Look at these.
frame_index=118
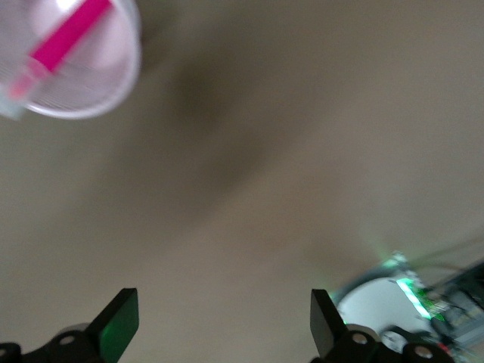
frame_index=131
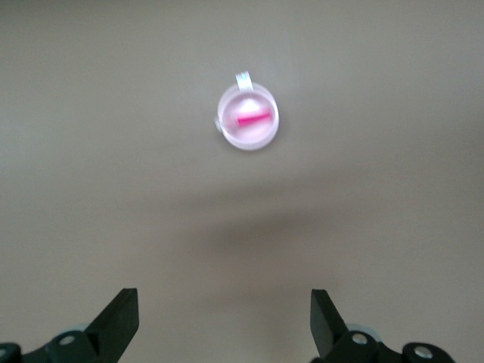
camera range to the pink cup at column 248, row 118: 509 millimetres
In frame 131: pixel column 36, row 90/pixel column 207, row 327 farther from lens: pixel column 207, row 327
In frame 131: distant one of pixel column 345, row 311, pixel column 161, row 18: pixel column 345, row 311
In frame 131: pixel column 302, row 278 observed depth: 593 millimetres
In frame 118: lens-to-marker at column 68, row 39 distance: 186 millimetres
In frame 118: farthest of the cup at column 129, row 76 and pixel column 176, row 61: pixel column 176, row 61
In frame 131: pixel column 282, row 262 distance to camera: 587 millimetres
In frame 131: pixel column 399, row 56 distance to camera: 498 millimetres
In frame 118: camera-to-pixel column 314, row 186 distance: 392 millimetres
